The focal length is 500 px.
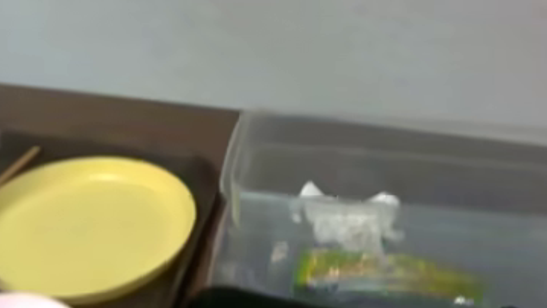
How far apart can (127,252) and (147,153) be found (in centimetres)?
15.2

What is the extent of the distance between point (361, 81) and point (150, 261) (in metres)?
0.335

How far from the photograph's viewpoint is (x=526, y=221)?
17.66 inches

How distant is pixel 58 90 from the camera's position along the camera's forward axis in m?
0.658

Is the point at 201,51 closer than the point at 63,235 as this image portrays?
No

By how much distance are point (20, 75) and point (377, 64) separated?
0.472 metres

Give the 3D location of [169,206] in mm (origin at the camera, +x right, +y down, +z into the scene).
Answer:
(-93, 47, 436)

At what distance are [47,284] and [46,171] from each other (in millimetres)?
136

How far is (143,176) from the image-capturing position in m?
0.464

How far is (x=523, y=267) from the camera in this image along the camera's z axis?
1.341 feet

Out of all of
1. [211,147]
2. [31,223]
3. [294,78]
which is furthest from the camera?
[294,78]

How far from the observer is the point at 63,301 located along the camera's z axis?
331 mm

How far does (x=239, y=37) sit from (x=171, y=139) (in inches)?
5.75

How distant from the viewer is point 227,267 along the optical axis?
1.230 feet

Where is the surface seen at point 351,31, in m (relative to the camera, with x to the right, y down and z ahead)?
(0.085, -0.136, 0.564)

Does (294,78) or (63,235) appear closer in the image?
(63,235)

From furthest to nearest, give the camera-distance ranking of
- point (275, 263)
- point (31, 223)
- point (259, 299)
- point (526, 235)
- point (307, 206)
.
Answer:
1. point (526, 235)
2. point (31, 223)
3. point (275, 263)
4. point (307, 206)
5. point (259, 299)

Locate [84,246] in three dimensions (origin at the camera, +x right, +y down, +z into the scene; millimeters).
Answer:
(-154, 75, 388)

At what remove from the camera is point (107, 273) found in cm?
36.4

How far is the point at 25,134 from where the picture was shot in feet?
1.742

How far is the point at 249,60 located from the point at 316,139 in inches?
9.04

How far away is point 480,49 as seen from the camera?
0.552m

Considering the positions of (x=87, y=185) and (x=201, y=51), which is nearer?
(x=87, y=185)
